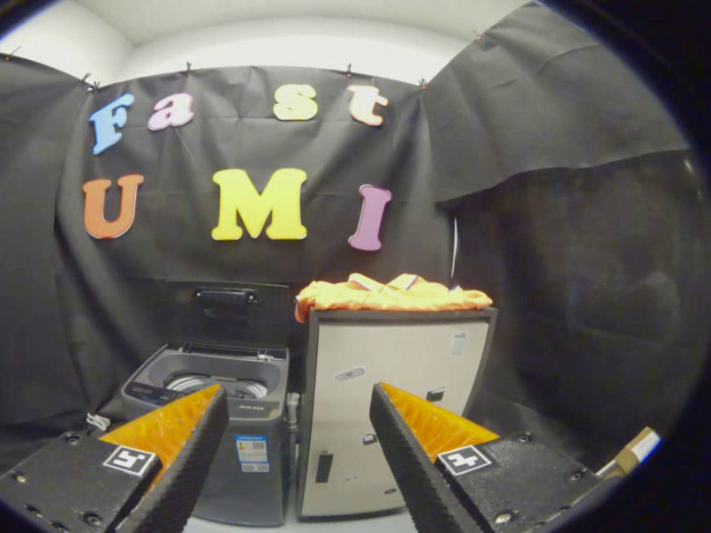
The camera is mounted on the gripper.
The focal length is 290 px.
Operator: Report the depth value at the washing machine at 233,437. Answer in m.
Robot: 0.460 metres.
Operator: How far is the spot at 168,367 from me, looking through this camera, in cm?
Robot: Close to 60.6 centimetres.
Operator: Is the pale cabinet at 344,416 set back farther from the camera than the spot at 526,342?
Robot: no
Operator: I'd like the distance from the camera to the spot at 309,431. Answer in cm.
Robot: Roughly 51.6 centimetres from the viewpoint.
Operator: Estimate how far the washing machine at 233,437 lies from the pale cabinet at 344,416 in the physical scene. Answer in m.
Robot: Best guess: 0.249 metres.
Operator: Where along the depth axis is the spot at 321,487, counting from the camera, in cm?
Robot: I'd say 54.8 centimetres.
